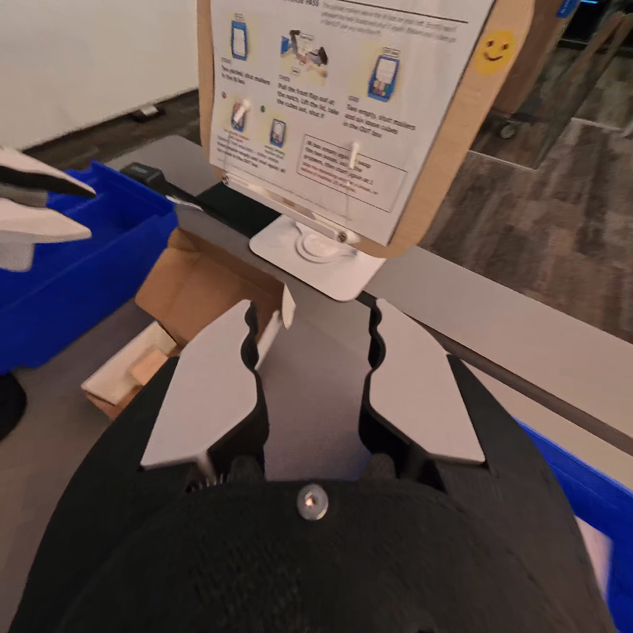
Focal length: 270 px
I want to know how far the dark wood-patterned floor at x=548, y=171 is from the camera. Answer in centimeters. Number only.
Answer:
206
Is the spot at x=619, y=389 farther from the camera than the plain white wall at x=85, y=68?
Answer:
no
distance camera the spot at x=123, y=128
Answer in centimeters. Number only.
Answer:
231
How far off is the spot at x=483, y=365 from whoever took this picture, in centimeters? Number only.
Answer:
38
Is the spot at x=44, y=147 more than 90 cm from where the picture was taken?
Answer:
yes
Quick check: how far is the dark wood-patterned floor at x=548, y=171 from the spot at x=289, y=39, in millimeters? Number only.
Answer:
2696
